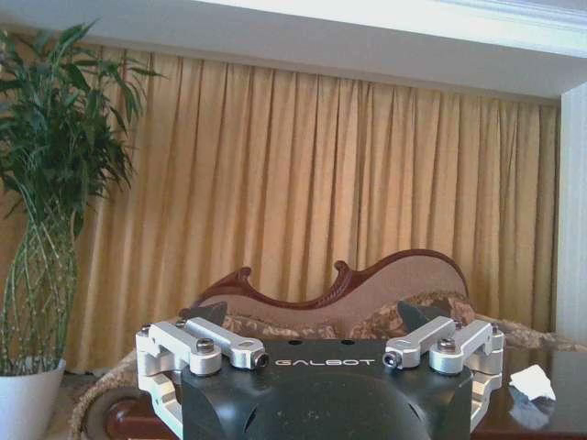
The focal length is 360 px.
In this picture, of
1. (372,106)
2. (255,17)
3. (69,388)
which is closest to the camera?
(255,17)

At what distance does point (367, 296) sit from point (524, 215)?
5.582ft

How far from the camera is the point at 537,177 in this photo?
289.0 cm

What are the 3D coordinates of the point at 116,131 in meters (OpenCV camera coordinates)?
(-1.220, -0.636, 2.468)

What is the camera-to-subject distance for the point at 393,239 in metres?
2.762

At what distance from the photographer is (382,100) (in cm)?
280.0

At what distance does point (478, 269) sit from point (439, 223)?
0.475 metres

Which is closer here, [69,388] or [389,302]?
[389,302]

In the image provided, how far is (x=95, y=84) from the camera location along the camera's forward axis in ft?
7.678

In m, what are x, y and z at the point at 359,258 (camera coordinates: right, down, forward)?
(0.490, 0.255, 2.716)

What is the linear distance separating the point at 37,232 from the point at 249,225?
1261mm

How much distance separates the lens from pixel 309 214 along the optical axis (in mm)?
2660

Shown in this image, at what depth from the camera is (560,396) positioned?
647mm

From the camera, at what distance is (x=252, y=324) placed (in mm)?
1812

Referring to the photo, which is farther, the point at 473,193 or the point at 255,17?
the point at 473,193

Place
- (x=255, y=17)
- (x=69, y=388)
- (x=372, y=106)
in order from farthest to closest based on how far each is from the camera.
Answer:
1. (x=372, y=106)
2. (x=69, y=388)
3. (x=255, y=17)

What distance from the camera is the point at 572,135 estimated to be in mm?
2399

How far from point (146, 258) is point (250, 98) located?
4.503 feet

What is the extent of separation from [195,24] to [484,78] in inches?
75.48

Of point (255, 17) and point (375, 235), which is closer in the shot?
point (255, 17)

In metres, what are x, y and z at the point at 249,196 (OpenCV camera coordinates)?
(-0.331, -0.199, 2.621)

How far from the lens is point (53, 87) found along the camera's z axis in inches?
73.49

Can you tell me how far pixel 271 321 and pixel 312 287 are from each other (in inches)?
29.18
